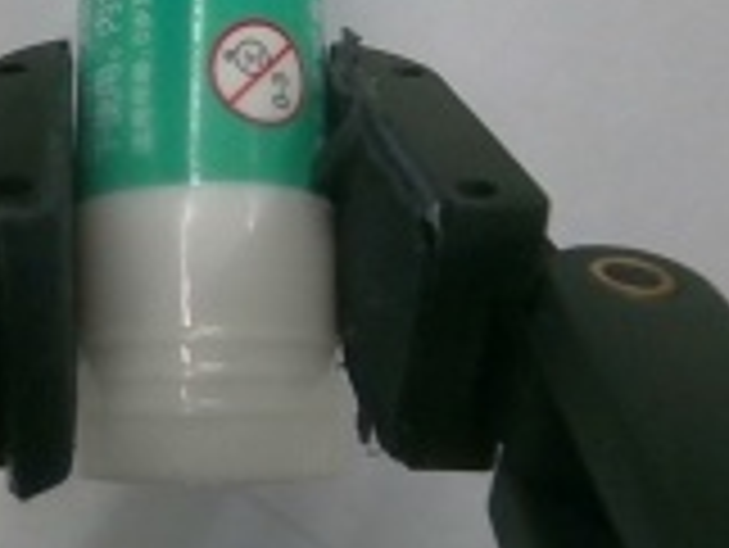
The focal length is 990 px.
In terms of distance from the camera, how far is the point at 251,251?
0.080m

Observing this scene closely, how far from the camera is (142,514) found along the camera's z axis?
0.132m

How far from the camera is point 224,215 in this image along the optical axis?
0.079 m

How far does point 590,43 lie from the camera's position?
0.156 meters

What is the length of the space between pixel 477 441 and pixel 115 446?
0.029 metres

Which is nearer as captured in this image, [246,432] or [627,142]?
[246,432]

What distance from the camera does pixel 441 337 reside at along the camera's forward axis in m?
0.078

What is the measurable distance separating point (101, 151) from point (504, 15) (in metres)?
0.089

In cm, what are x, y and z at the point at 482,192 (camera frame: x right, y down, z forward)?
(0.8, -0.6, 7.8)

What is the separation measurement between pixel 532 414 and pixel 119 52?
0.145 ft

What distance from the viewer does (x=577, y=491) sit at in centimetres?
7.9

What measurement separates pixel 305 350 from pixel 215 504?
0.191 feet

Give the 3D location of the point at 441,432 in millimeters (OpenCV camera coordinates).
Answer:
(6, 13, 82)

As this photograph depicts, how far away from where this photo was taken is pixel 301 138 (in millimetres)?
85

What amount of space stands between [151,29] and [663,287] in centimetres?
4.5

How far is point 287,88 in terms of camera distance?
0.084 meters

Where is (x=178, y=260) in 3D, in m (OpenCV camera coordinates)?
(-0.015, -0.001, 0.078)

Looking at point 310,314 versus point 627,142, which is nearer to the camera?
point 310,314

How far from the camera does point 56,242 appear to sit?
2.81 inches
